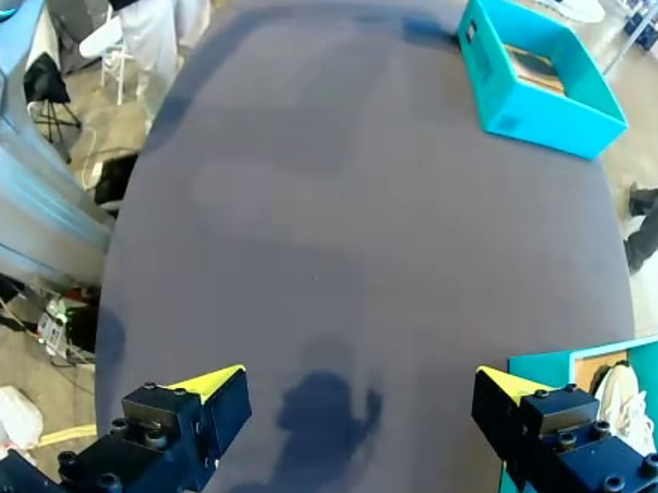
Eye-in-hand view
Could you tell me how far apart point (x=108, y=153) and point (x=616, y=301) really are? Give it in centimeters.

219.1

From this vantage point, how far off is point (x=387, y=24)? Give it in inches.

24.8

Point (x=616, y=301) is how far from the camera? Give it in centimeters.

40.7

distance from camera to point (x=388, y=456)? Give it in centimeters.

34.9

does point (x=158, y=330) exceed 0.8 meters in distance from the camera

no

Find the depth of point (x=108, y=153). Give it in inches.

56.6

